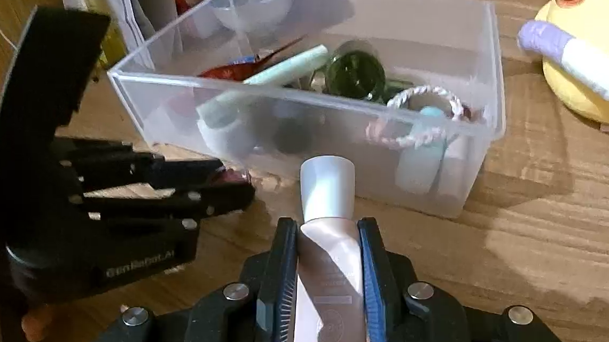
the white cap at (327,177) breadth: 2.0 centimeters
